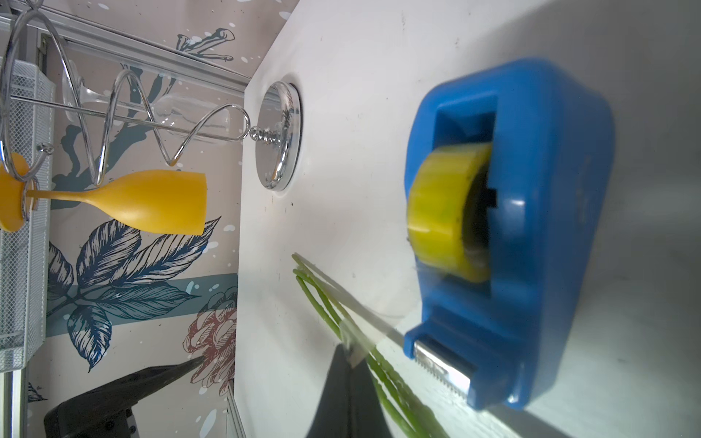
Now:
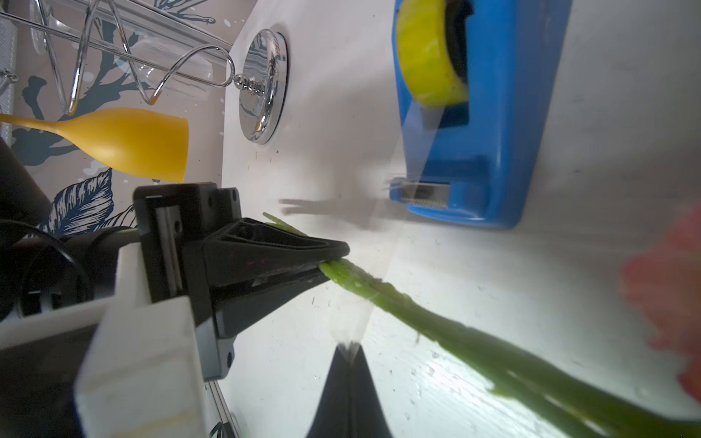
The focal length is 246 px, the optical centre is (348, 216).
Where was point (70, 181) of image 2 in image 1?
[102, 220]
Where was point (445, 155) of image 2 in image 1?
[465, 315]
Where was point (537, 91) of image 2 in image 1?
[572, 269]
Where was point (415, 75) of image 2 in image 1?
[430, 256]
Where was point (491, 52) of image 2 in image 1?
[518, 251]
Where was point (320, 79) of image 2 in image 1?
[333, 145]
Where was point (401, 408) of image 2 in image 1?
out of view
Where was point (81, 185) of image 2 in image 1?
[112, 223]
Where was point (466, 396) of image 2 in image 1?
out of view
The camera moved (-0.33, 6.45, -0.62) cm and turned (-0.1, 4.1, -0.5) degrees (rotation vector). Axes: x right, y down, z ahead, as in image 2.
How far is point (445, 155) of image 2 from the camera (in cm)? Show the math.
Match in image 1: (465, 315)
Lens distortion: small
Without the rotation = (465, 315) rotated by (0.1, -4.1, 0.5) degrees = (443, 312)
Disparity in y = 312 - 155 = 157 px
Pixels from centre = 312 - 216 = 96 px
Depth = (focal length × move down - pixels from centre × move ahead) / disparity = (246 × 6.45 - 96 × (-0.62)) / 157 = (1586.7 - (-59.52)) / 157 = 1646.22 / 157 = 10.5 cm
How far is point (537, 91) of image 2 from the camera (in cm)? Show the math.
Match in image 1: (572, 269)
Lens distortion: small, but non-square pixels can throw off triangulation
Estimated depth ≈ 9.8 cm
